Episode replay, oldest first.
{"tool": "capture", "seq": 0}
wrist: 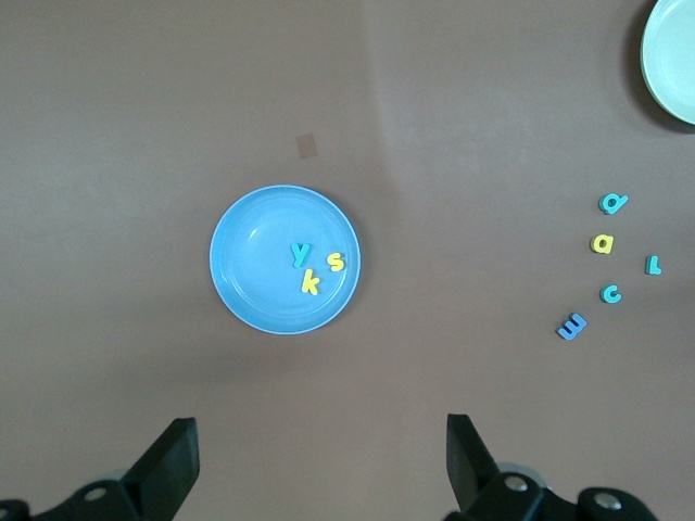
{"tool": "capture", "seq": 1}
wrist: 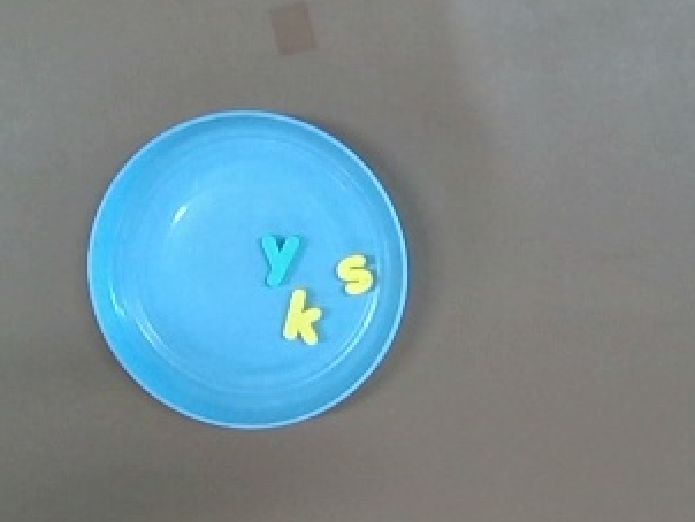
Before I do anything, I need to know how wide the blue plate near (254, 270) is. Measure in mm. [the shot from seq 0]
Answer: 197
